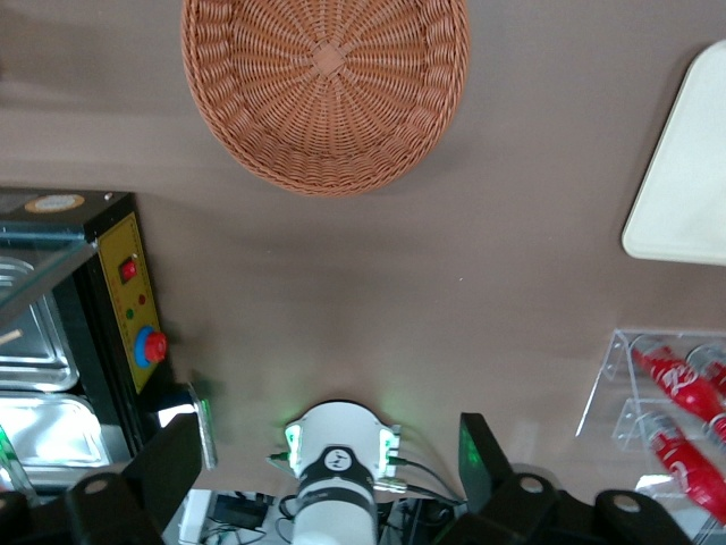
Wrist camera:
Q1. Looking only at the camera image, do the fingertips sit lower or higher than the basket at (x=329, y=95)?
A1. In the camera image, the fingertips appear lower than the basket at (x=329, y=95).

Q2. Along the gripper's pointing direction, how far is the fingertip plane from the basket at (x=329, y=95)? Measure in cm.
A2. 38.4 cm or so.

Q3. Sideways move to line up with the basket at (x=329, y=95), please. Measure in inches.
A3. For the basket at (x=329, y=95): 1.1 in left.

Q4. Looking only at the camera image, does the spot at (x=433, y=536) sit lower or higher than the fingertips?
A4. In the camera image, the spot at (x=433, y=536) appears lower than the fingertips.

